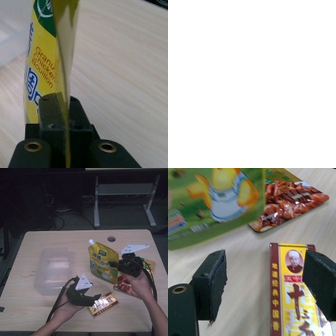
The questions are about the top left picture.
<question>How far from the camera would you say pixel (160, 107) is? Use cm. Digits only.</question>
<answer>30.5</answer>
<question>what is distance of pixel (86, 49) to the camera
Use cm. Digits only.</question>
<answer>36.6</answer>
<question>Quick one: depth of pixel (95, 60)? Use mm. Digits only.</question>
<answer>351</answer>
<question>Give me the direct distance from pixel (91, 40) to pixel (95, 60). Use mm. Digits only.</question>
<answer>48</answer>
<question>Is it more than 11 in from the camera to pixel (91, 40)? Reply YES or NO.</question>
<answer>YES</answer>
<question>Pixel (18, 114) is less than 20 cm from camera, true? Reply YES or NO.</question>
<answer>NO</answer>
